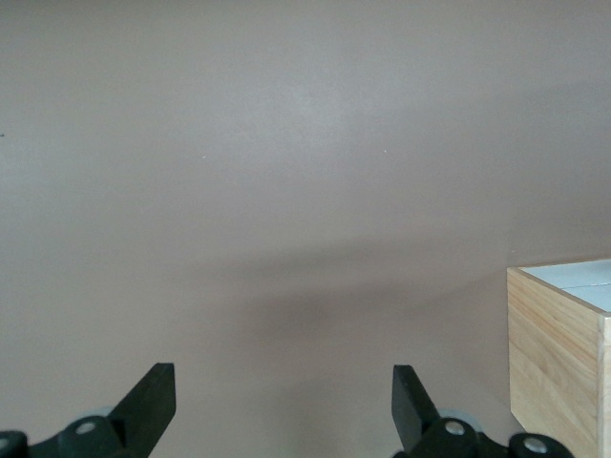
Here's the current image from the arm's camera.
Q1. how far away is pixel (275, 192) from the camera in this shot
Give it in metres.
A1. Around 0.563 m.

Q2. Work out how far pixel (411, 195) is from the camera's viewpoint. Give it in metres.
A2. It's roughly 0.560 m from the lens.

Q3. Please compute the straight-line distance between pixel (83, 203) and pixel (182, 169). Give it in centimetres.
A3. Looks like 16.7 cm.

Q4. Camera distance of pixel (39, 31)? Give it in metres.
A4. Roughly 0.528 m from the viewpoint.

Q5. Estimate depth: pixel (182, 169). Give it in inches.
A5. That's 22.0 in.

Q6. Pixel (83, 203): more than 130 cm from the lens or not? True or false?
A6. False

